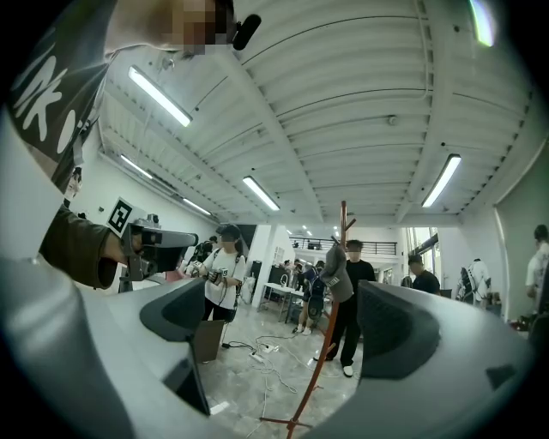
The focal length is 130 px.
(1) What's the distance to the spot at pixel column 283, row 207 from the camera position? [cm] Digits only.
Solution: 363.8
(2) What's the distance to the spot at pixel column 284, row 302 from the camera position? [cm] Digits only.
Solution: 294.8
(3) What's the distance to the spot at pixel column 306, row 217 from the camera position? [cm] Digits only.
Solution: 382.9
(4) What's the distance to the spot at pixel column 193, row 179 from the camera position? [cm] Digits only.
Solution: 331.5
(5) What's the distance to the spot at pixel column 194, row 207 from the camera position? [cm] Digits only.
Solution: 464.1
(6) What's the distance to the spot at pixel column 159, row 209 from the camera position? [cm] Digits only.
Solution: 374.3
